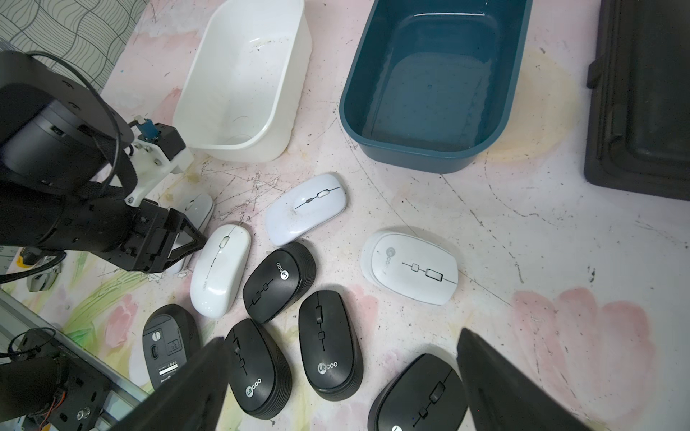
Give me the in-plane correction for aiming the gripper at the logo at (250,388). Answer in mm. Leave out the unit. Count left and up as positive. (95, -175)
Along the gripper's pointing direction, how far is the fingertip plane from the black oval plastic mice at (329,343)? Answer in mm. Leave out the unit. 98
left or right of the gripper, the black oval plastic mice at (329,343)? left
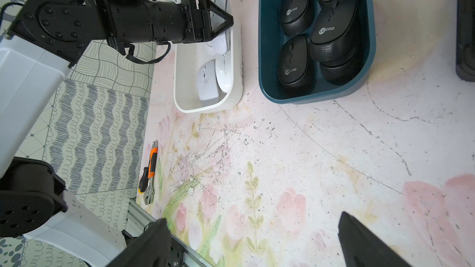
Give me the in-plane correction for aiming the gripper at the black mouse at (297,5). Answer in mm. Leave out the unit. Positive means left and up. (-74, 122)
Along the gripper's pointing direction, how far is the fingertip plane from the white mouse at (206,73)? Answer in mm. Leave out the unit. 407
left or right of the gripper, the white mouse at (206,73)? left
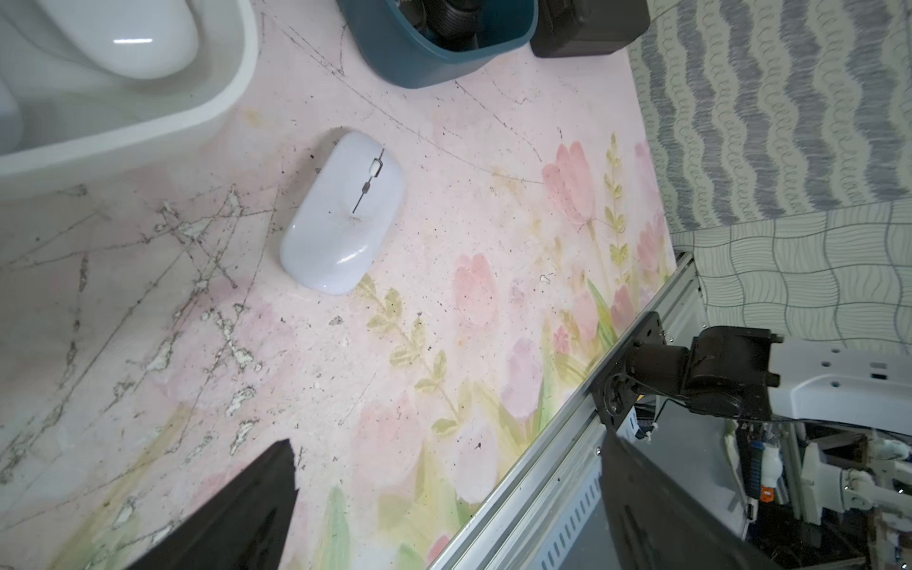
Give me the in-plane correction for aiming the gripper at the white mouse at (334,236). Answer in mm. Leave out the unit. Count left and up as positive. (74, 17)
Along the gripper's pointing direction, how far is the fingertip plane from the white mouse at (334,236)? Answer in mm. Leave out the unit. 133
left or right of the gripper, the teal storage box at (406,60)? left
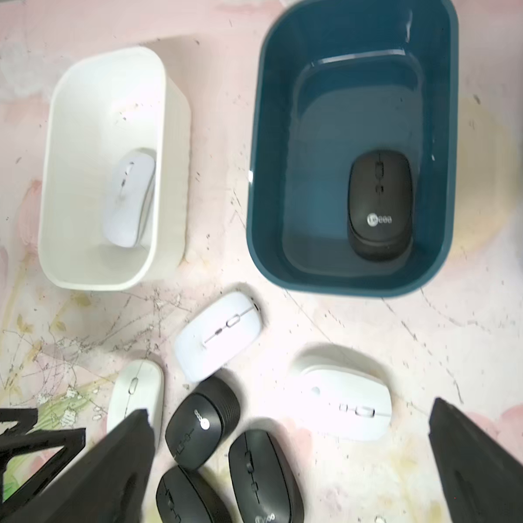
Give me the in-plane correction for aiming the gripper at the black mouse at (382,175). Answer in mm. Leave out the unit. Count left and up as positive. (-82, 30)
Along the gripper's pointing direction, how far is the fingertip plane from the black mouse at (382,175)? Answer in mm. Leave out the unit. 207
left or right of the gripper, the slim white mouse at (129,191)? left
